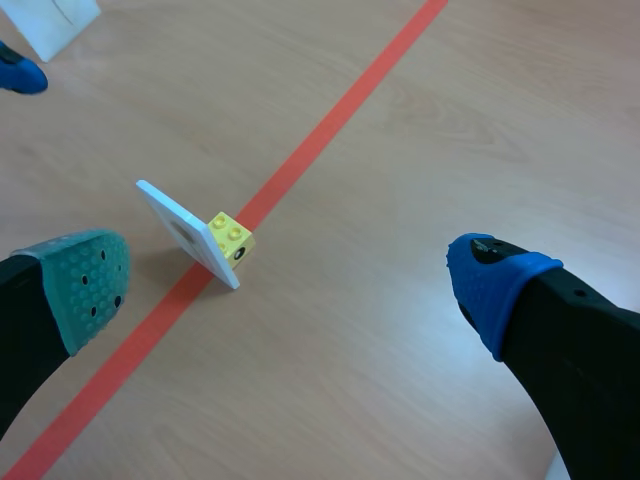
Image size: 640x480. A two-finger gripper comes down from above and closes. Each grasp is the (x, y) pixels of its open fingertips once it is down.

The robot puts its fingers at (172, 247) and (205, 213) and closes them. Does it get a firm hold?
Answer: Yes

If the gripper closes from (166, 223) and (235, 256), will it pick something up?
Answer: No

